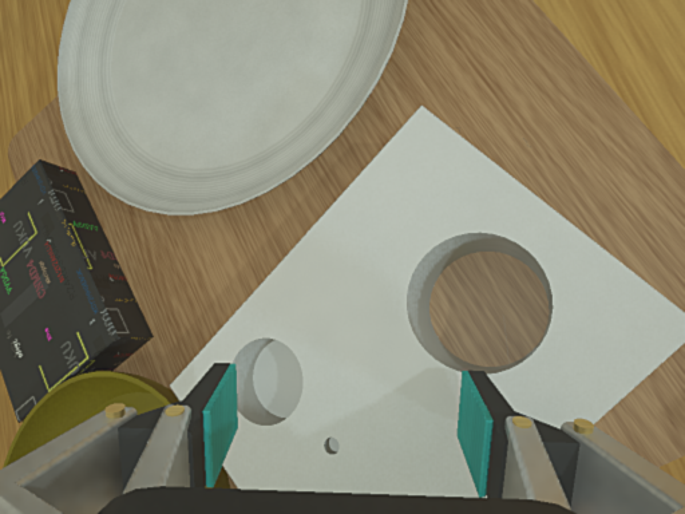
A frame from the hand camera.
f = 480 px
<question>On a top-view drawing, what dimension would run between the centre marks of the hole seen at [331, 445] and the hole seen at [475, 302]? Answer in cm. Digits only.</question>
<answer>7.5</answer>
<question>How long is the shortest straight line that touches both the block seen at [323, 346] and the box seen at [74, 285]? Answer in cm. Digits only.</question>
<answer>5.3</answer>
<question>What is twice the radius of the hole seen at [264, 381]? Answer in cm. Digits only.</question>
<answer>3.4</answer>
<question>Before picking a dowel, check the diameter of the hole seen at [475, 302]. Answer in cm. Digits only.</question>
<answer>4.9</answer>
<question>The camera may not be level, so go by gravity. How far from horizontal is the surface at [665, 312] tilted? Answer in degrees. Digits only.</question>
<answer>0</answer>
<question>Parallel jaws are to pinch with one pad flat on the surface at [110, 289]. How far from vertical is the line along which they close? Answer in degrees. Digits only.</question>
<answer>90</answer>
